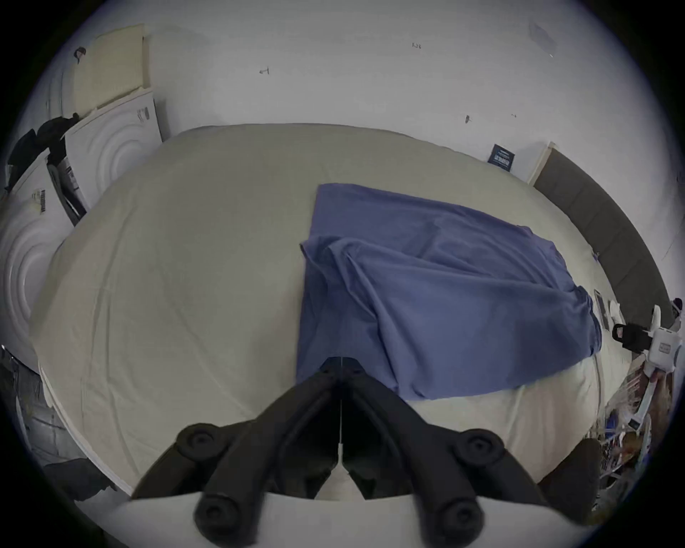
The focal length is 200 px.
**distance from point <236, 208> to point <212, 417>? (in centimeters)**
27.4

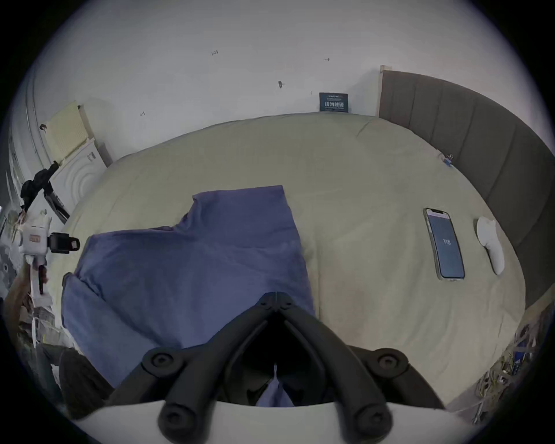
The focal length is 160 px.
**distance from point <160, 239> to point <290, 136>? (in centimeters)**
48.5

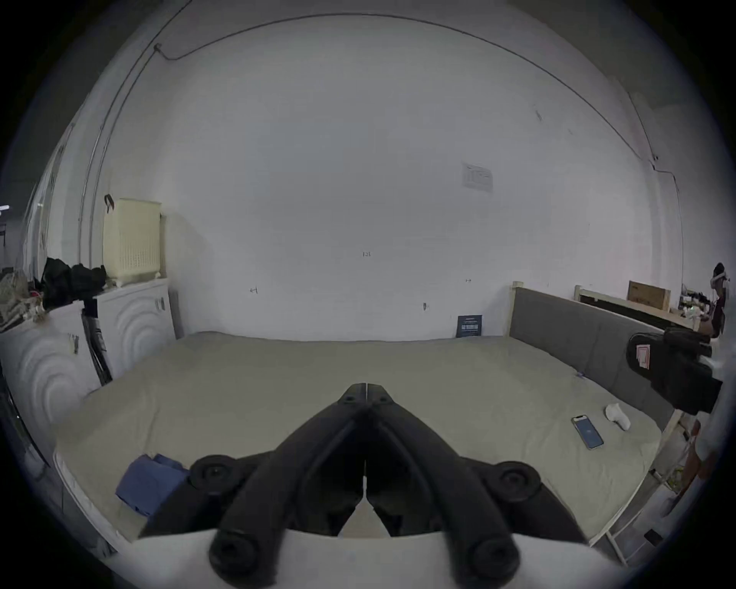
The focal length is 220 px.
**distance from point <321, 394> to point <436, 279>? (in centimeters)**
85.1

